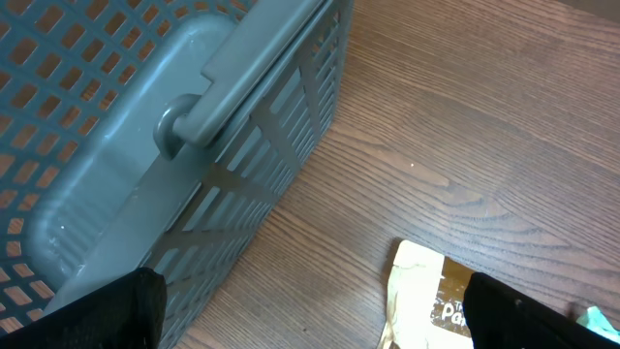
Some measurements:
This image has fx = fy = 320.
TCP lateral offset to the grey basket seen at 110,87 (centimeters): 23.0 to the left
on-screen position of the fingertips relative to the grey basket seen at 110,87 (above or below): below
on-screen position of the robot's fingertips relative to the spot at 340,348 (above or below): above
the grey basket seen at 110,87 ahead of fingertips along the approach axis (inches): 11.6
